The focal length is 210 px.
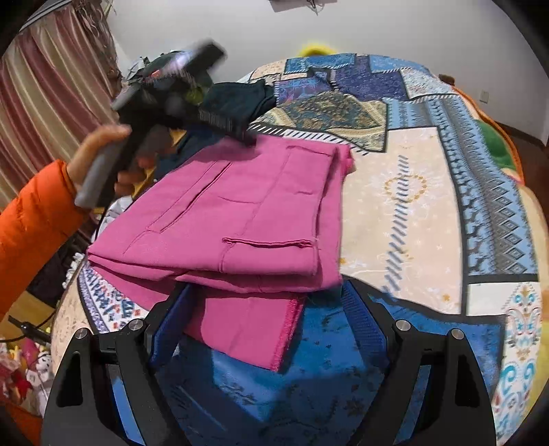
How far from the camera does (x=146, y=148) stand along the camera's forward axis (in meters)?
0.179

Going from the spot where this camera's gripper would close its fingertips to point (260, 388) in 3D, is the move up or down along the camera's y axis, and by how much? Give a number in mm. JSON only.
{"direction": "down", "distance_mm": 42}

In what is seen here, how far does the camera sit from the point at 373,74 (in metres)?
0.405

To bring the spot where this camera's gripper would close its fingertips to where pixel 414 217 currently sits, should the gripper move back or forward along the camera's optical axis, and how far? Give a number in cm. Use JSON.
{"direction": "forward", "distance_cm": 4.0}

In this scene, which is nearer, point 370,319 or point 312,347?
point 370,319

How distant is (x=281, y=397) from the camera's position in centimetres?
7.9

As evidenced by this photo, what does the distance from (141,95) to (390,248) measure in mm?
250

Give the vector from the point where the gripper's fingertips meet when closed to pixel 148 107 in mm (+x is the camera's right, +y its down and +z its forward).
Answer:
(-106, -142, 14)

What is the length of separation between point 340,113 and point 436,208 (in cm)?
23.9

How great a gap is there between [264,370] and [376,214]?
0.170 m

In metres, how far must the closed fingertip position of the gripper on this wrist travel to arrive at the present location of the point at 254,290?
0.025

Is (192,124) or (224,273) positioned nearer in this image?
(224,273)

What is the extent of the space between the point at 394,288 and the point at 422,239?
0.061 m

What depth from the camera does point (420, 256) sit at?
0.141 metres

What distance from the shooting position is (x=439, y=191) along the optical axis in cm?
16.6

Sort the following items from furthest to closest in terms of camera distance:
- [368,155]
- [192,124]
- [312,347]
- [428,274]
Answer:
[368,155], [192,124], [428,274], [312,347]

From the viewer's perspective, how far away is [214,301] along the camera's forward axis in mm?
108

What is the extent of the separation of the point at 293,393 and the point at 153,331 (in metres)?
0.072

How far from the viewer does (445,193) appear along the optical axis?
159 millimetres

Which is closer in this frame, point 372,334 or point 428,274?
point 372,334

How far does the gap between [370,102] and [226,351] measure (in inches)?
17.66

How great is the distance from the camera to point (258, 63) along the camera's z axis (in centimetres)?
120.4

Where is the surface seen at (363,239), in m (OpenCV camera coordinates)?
(0.082, 0.011, 0.171)

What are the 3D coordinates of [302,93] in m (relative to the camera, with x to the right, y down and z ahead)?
(0.100, -0.390, 0.525)

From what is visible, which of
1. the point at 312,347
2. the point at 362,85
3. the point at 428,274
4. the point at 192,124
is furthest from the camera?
the point at 362,85

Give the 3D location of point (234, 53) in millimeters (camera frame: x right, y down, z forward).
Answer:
(-252, -1292, 1160)

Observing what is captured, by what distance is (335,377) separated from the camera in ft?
0.282
